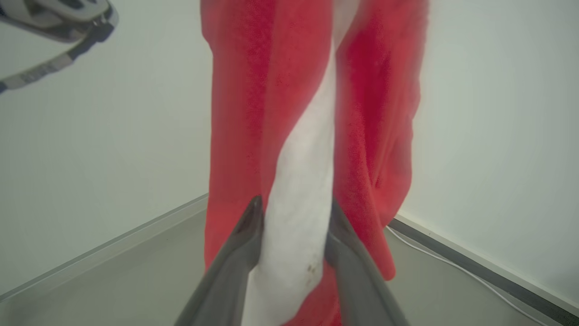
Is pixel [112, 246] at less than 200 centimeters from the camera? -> yep
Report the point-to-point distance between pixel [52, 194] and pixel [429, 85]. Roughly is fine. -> 94 centimeters
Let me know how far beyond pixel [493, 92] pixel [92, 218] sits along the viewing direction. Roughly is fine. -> 18 centimeters
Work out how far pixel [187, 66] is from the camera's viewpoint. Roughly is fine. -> 62 centimeters
